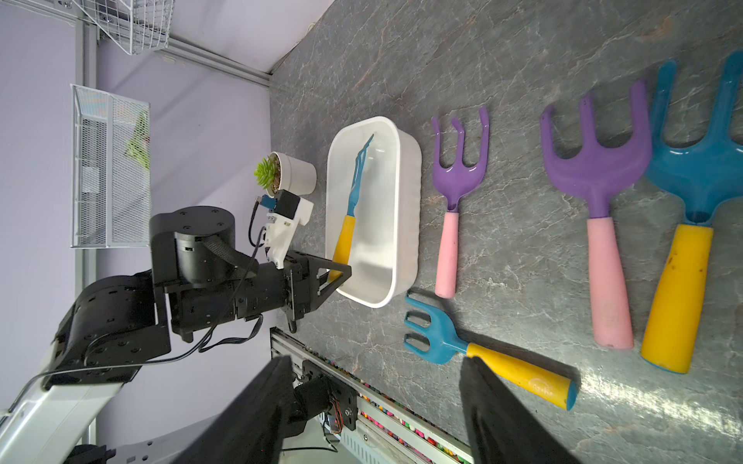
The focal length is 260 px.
tool tip to the rake at pixel <345, 235> - 12.0 inches.
